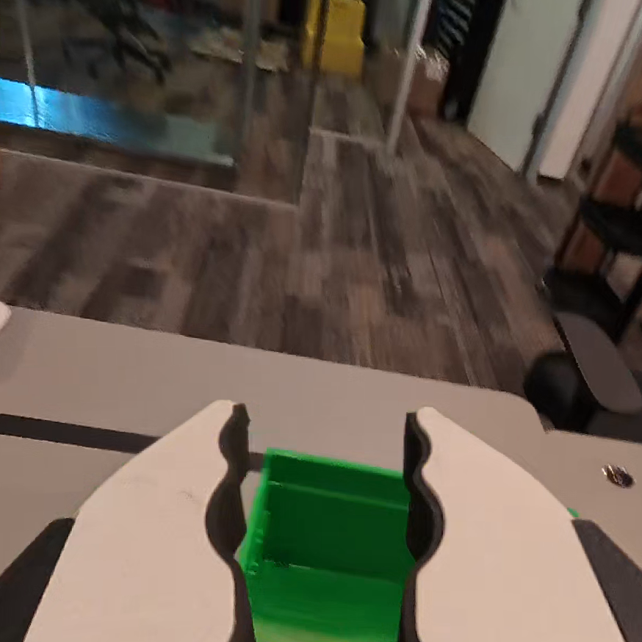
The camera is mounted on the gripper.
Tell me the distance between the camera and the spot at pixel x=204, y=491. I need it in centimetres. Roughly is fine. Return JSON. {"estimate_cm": 10}
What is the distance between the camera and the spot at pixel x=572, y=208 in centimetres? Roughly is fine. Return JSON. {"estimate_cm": 385}
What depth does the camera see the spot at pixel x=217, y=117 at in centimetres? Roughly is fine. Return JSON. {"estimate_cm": 391}
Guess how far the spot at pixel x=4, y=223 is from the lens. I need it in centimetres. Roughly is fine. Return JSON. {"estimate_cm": 228}
